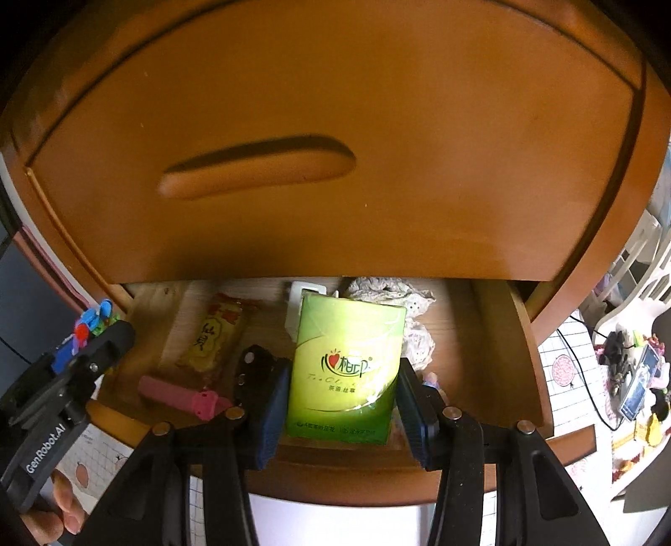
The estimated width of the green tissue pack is 4.3 centimeters.
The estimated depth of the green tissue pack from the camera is 10.2 centimeters.
